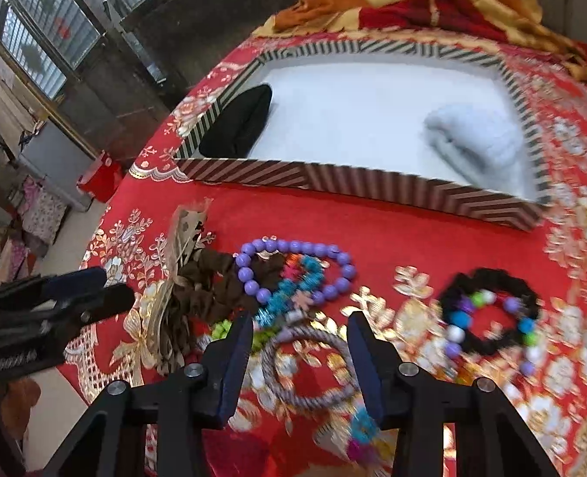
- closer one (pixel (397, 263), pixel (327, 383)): Pixel (327, 383).
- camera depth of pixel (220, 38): 29.8 inches.
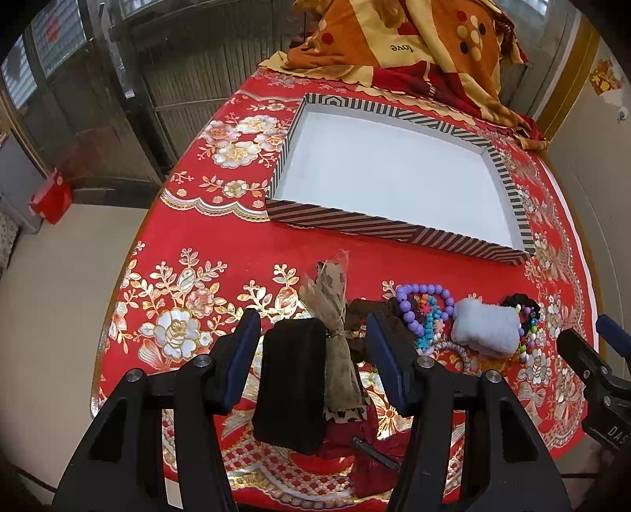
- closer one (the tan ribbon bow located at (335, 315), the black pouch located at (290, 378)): The black pouch.
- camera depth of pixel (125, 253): 44.3 inches.
